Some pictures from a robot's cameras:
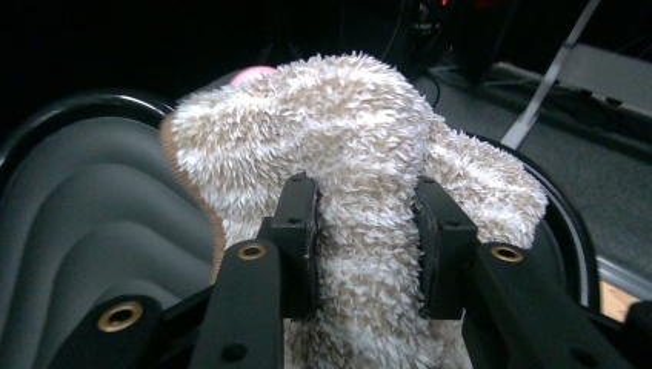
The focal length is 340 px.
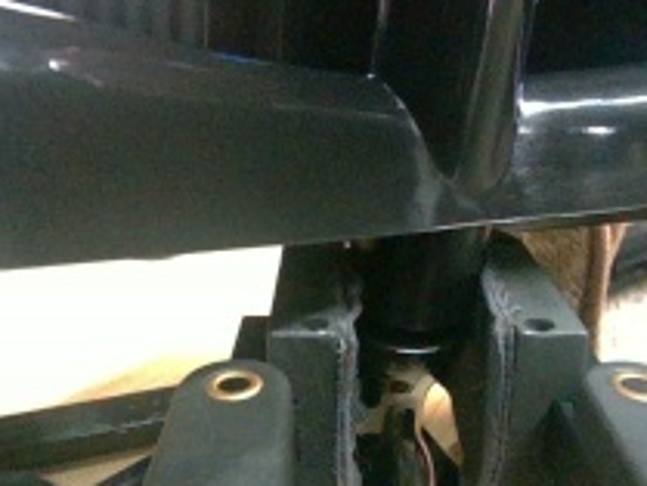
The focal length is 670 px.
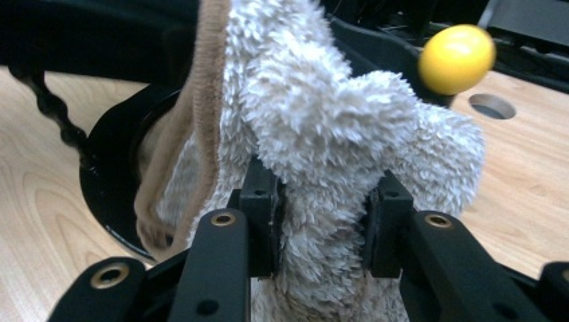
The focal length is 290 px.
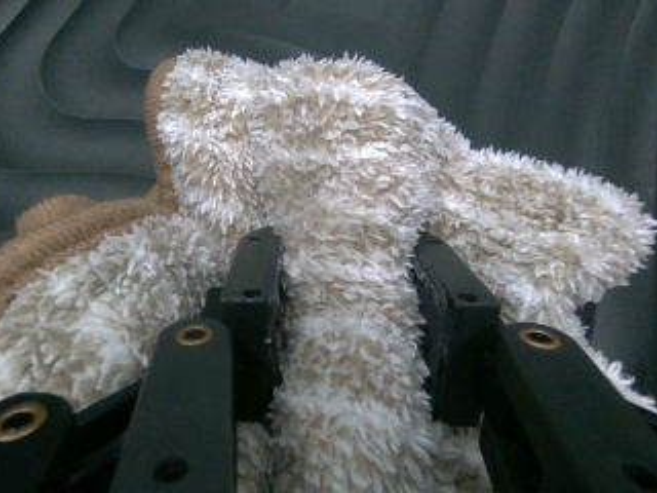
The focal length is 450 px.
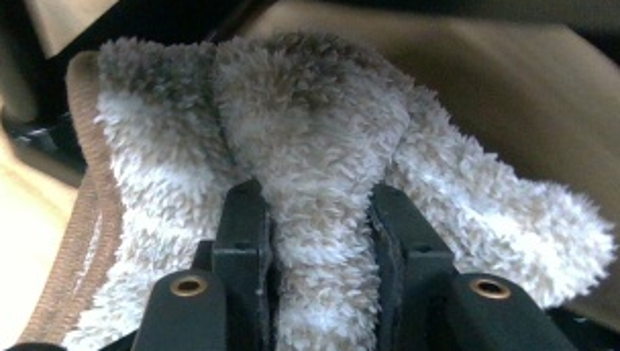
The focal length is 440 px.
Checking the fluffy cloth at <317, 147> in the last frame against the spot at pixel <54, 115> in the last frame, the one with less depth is the fluffy cloth at <317, 147> in the last frame.
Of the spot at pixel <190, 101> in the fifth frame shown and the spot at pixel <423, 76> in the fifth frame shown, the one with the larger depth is the spot at pixel <423, 76> in the fifth frame shown.
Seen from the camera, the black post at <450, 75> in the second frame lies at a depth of 7.8 cm.
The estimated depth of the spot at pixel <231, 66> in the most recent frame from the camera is 12.0 cm.
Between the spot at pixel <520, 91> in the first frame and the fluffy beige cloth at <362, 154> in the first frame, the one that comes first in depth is the fluffy beige cloth at <362, 154> in the first frame.
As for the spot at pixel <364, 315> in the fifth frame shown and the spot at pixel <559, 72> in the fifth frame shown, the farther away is the spot at pixel <559, 72> in the fifth frame shown.
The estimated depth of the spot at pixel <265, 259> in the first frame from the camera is 7.0 cm.
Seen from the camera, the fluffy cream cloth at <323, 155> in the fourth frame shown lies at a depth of 11.6 cm.
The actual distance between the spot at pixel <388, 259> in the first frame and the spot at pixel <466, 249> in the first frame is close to 2.1 cm.
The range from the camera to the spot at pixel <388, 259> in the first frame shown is 9.1 cm.
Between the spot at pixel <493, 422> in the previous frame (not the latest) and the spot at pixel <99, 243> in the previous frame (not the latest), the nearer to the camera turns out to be the spot at pixel <493, 422> in the previous frame (not the latest).
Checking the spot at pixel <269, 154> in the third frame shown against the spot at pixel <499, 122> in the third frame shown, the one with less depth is the spot at pixel <269, 154> in the third frame shown.
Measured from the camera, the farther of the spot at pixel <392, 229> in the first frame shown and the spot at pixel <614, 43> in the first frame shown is the spot at pixel <614, 43> in the first frame shown.
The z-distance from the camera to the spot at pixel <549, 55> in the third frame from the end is 162.0 cm.
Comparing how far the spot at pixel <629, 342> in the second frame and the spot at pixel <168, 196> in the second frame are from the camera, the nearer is the spot at pixel <168, 196> in the second frame.
